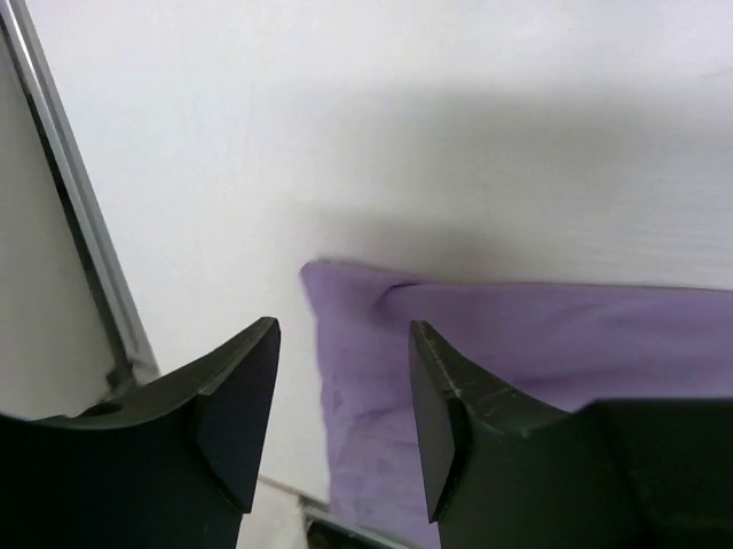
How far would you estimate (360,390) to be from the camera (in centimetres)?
25.3

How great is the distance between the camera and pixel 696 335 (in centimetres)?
15.9

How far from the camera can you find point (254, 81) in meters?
0.187

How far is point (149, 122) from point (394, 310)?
0.154 m

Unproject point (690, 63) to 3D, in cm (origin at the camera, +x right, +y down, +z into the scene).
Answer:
(9.4, -6.1, 12.6)

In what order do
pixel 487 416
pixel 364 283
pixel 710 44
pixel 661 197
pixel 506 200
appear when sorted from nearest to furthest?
pixel 487 416 → pixel 710 44 → pixel 661 197 → pixel 506 200 → pixel 364 283

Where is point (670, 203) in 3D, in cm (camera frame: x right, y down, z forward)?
(10.1, -2.5, 14.4)

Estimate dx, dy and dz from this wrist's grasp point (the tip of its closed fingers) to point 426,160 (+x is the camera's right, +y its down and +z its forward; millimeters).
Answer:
(32, -62, 23)

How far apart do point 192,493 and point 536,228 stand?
0.468 ft

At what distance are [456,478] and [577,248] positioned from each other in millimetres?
119

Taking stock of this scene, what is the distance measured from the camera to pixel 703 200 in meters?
0.140

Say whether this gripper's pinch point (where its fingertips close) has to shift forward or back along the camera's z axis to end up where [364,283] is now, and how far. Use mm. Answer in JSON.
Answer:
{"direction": "forward", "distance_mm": 63}

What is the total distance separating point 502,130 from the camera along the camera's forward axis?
0.155 m

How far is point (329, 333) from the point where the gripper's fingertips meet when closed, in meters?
0.093

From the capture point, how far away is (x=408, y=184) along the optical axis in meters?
0.181

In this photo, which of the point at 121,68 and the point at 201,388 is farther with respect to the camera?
the point at 121,68

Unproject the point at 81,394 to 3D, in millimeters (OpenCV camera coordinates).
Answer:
(-272, 113, 438)

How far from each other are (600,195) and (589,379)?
0.080 meters

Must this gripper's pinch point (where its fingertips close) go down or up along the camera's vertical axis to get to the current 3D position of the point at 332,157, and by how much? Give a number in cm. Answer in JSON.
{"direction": "up", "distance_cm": 6.8}

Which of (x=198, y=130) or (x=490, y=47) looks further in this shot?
(x=198, y=130)

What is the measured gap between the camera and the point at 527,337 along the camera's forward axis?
18.9cm

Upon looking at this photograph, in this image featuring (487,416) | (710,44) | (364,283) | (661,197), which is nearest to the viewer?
(487,416)

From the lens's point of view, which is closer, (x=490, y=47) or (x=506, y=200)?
(x=490, y=47)

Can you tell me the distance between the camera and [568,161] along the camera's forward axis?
151 millimetres

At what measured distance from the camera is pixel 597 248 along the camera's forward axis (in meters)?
0.161

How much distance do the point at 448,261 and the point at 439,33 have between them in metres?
0.086

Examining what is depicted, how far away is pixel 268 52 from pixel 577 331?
0.167 meters
